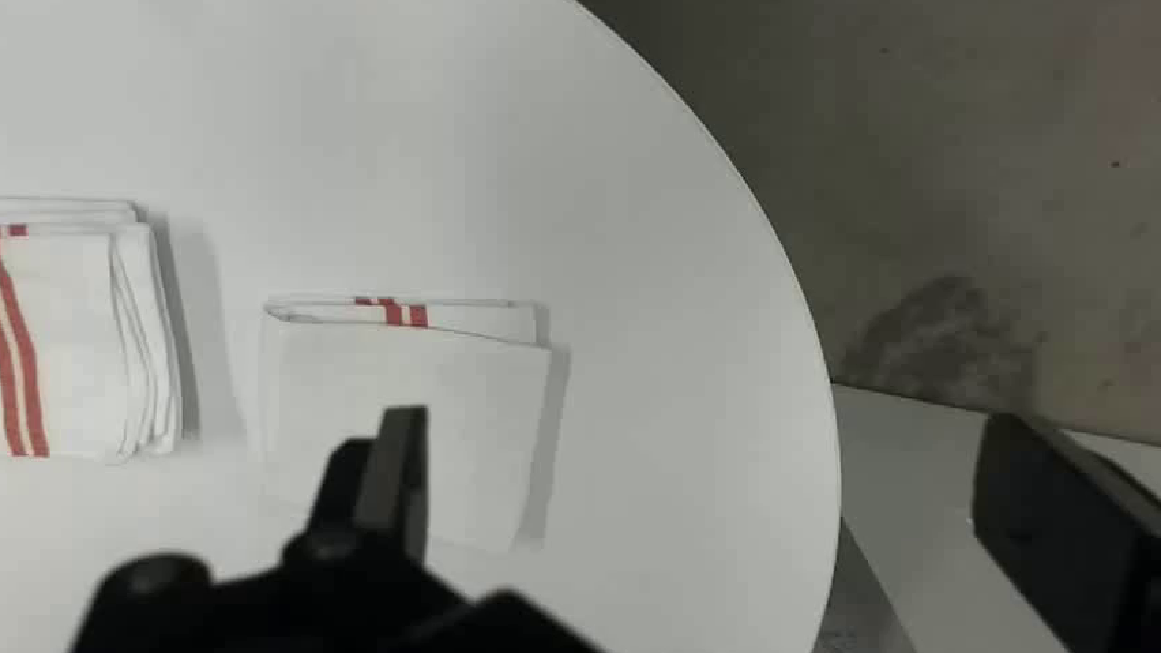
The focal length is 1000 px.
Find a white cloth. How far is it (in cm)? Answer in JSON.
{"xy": [8, 285], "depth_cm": 57.3}
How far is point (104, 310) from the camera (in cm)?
57.4
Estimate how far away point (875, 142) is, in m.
1.331
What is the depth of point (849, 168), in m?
1.345
